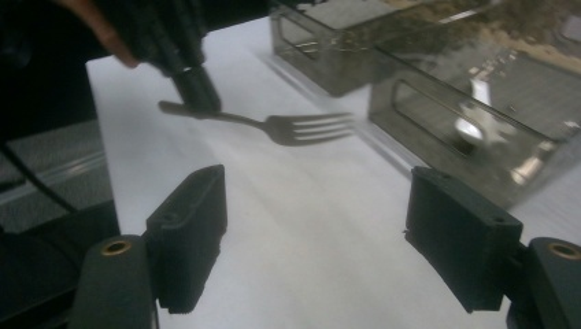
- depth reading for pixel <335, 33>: 11in.
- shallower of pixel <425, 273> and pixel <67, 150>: Pixel <425, 273>.
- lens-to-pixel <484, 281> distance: 3in.
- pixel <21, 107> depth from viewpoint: 51in.
